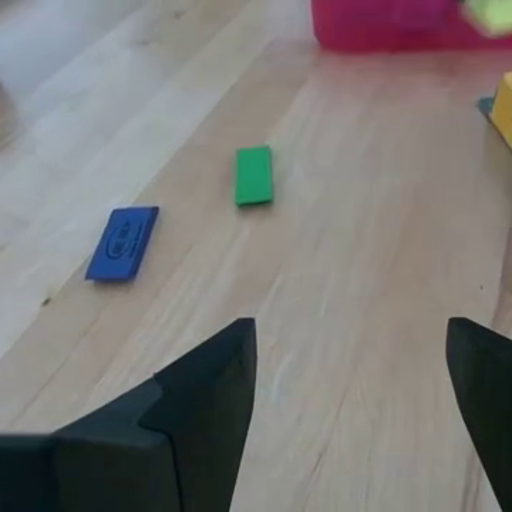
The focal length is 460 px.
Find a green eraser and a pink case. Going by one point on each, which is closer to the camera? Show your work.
Green eraser: at (253, 157), depth ≈ 25.2 cm
Pink case: at (360, 26), depth ≈ 30.8 cm
Depths: 25.2 < 30.8
Closer to the camera: green eraser
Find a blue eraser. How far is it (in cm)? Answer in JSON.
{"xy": [117, 258], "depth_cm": 21.2}
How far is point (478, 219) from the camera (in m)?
0.219
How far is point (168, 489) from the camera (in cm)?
5.9
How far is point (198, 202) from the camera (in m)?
0.240
